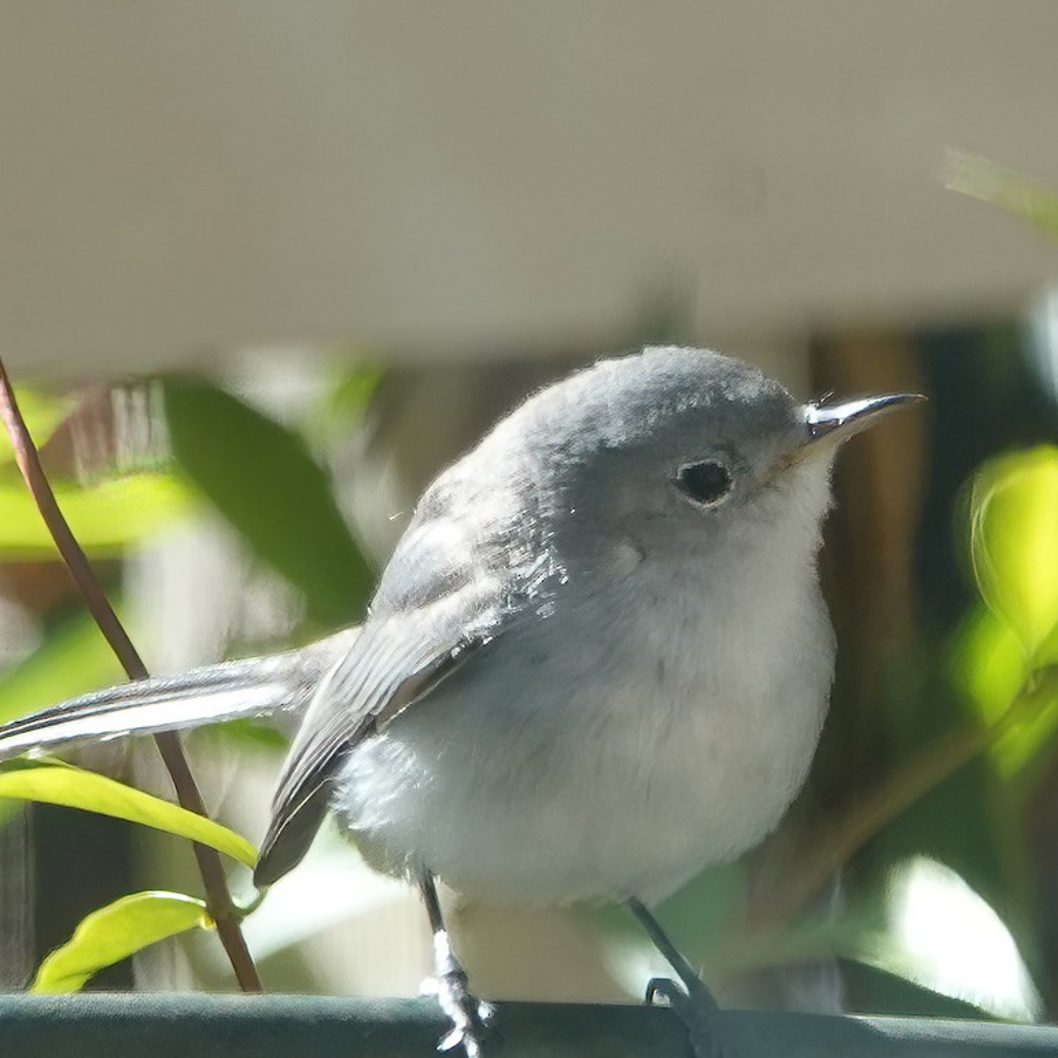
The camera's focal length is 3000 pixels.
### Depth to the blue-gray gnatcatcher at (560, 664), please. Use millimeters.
Around 300 millimeters.

